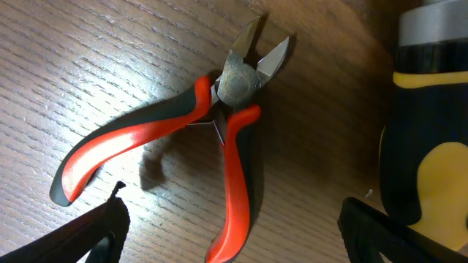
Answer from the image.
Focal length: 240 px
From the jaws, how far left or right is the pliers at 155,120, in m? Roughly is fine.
My estimate is 0.03 m left.
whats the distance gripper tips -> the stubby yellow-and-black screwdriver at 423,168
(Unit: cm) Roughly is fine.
Estimated at 7 cm.
